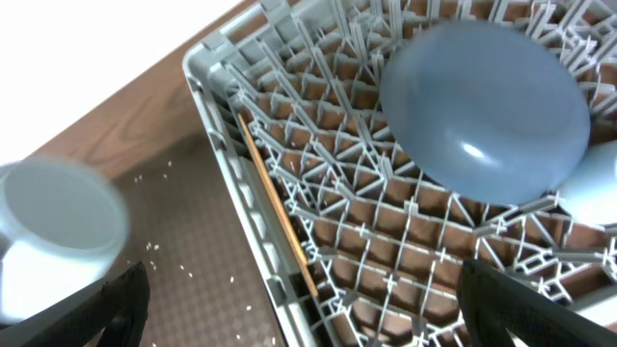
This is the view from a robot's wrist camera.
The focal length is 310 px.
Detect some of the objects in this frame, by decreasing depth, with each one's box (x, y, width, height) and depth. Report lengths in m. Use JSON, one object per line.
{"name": "grey dish rack", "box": [183, 0, 434, 346], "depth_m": 0.469}
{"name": "wooden chopstick", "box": [238, 115, 80, 182], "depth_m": 0.393}
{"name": "blue bowl", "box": [381, 21, 209, 183], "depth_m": 0.255}
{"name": "white cup", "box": [558, 141, 59, 84], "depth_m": 0.254}

